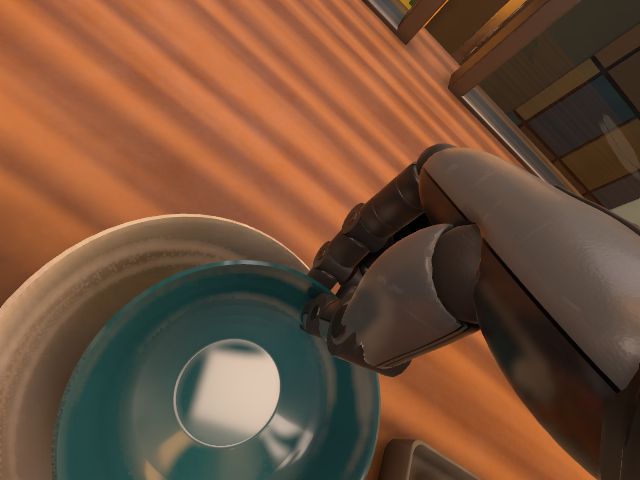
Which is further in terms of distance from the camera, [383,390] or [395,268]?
[383,390]

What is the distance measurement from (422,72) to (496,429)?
509mm

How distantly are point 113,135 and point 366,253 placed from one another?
7.83 inches

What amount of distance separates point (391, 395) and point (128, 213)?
0.788ft

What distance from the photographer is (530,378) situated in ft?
0.200

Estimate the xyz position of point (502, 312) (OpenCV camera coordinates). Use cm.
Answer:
(3.4, 1.4, 6.6)

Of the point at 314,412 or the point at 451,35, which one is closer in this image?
the point at 314,412

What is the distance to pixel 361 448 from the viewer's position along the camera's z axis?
0.173 meters

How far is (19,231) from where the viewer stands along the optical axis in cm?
19.5

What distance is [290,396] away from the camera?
200 mm

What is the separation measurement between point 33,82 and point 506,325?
0.299 meters

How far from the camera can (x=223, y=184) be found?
0.280 meters

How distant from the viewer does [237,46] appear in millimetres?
352

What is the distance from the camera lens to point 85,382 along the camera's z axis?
0.451ft

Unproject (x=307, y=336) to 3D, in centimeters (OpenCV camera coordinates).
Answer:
(-0.7, 5.5, 20.0)

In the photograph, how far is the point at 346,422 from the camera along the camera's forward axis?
186mm

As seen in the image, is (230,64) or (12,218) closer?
(12,218)

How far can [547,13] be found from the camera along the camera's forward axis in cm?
48.7

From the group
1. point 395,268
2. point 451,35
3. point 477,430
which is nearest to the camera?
point 395,268

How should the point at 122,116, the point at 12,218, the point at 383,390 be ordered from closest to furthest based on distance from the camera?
the point at 12,218 → the point at 122,116 → the point at 383,390

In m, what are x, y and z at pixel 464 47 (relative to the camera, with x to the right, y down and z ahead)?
(0.658, -0.876, 1.612)

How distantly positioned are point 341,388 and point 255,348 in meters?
0.052

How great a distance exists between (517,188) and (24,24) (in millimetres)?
324
